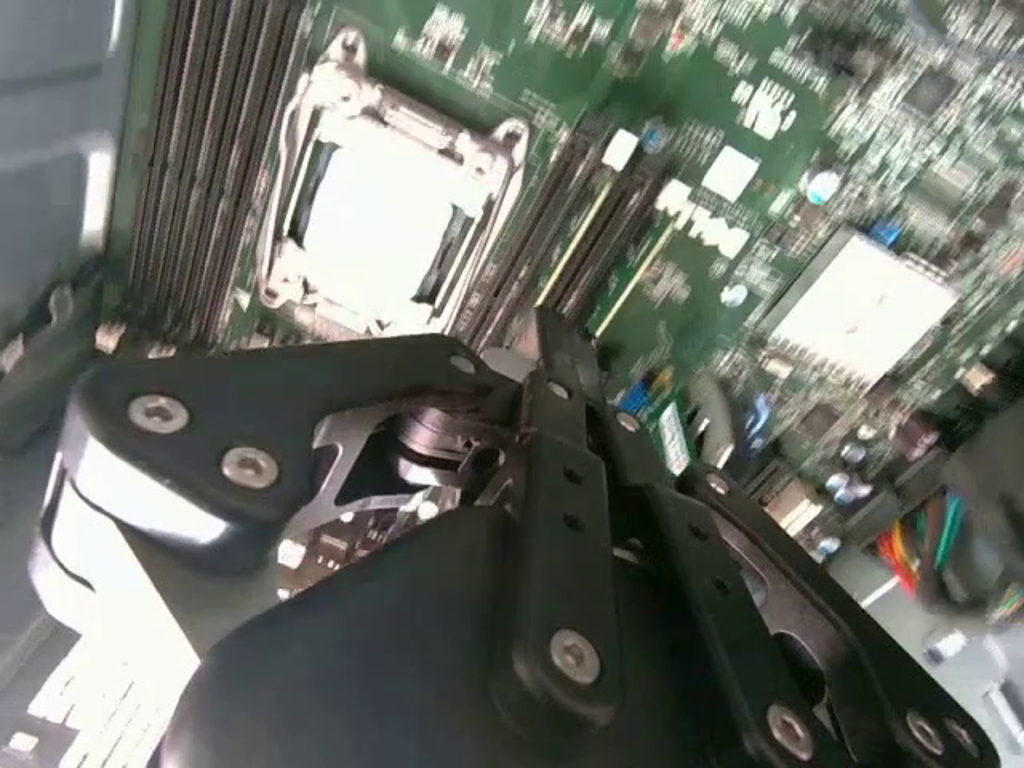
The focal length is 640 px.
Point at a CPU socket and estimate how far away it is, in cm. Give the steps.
Pixel: (392, 199)
Opposite edges: (280, 151), (487, 255)
Size in pixels = √((487 − 280)² + (255 − 151)²) = 232 px
True size ≈ 7.6 cm
Distance = focal length × true size ÷ size in pixels = 640 × 7.6 ÷ 232 = 21.0 cm
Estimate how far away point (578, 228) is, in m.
0.213
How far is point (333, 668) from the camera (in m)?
0.061
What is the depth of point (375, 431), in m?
0.113
